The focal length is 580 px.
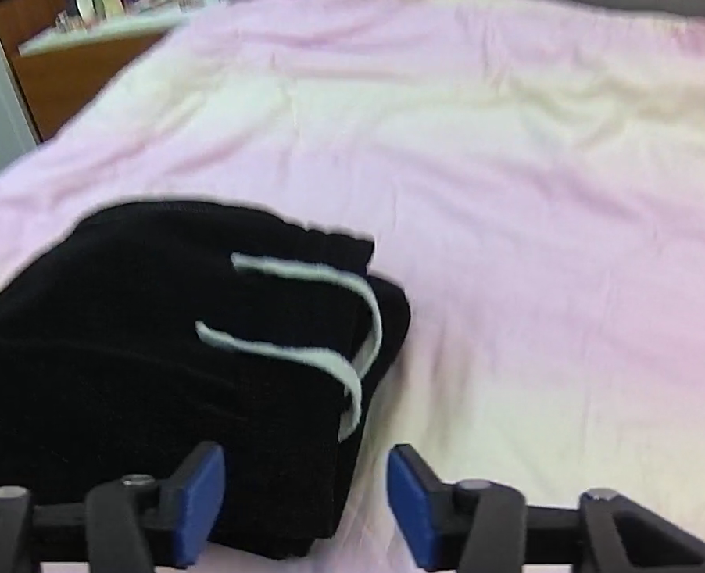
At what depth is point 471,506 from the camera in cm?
9.1

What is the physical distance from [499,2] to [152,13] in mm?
913

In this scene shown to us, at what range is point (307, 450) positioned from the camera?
311mm

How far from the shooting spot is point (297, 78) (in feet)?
2.69

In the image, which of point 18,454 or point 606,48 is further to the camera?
point 606,48

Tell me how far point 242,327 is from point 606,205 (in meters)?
0.37

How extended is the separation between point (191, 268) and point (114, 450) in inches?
5.56

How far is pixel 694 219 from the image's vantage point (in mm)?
501

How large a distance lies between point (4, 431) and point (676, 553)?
38.8 centimetres

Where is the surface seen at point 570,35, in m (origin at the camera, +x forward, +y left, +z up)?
(0.771, -0.328, 0.373)

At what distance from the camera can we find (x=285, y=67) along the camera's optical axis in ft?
2.78

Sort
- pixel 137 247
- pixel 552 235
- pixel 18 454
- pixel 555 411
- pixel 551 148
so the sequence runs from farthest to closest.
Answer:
pixel 551 148 → pixel 552 235 → pixel 137 247 → pixel 555 411 → pixel 18 454

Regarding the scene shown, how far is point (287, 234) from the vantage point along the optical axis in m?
0.41

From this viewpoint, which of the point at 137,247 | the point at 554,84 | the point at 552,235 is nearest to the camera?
the point at 137,247

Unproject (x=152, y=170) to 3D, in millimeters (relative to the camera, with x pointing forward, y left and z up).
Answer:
(654, 233, 138)

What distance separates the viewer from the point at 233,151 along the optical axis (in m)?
0.68

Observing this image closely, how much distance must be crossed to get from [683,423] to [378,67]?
2.112ft

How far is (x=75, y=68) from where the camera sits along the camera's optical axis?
142.5 centimetres

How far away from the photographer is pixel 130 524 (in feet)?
0.25

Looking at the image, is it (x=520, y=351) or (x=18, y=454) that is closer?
(x=18, y=454)

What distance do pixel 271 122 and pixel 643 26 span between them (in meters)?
0.69

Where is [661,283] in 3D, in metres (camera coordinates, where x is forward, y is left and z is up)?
(0.453, -0.266, 0.005)

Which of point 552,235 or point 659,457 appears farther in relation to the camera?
point 552,235
